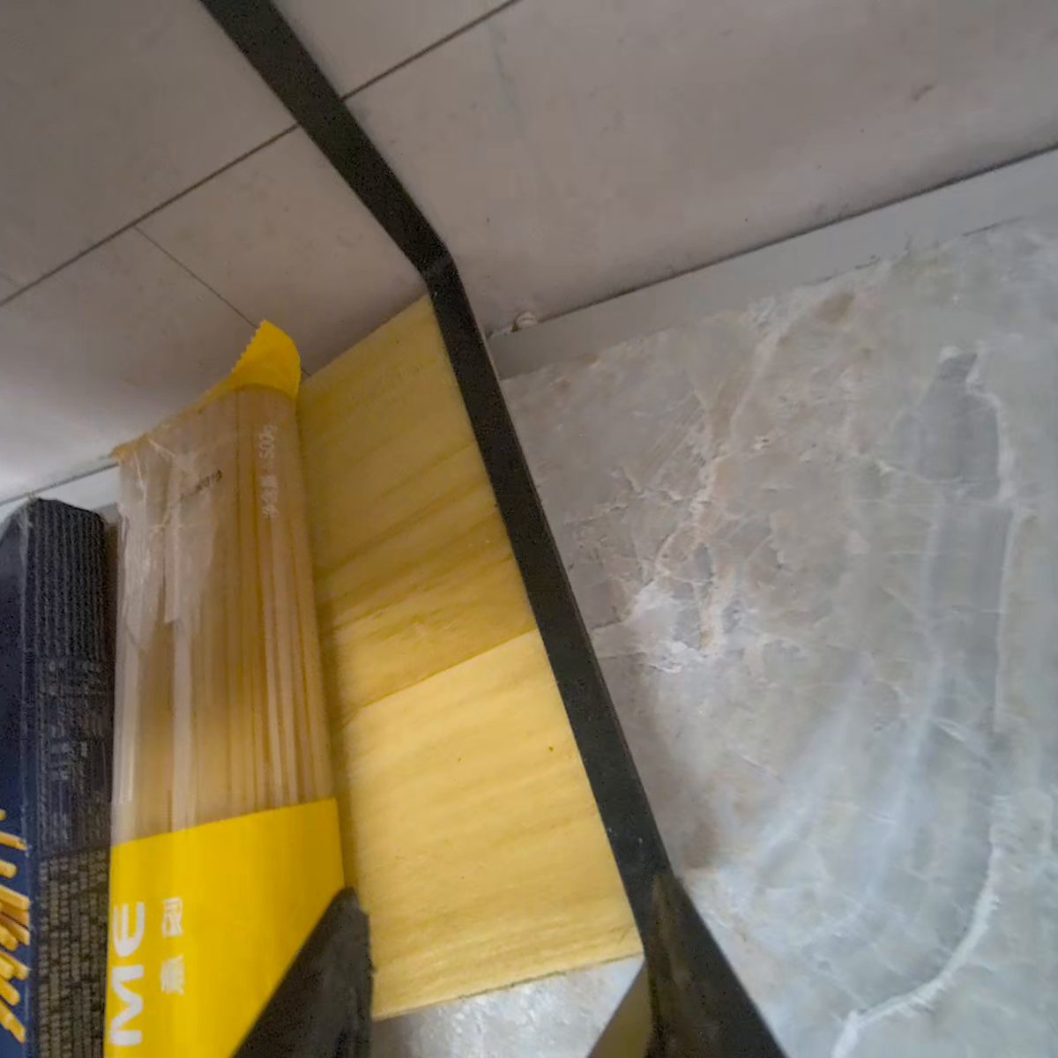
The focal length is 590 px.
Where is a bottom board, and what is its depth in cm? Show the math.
Location: (457, 734)
Opposite edges: (339, 356), (510, 986)
Size in the image = √((510 − 339)² + (986 − 356)²) = 653 px
Real size ≈ 19.4 cm
Depth = focal length × real size ÷ size in the image = 590 × 19.4 ÷ 653 = 17.5 cm
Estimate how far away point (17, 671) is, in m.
0.211
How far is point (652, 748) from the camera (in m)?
0.160
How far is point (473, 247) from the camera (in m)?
0.187
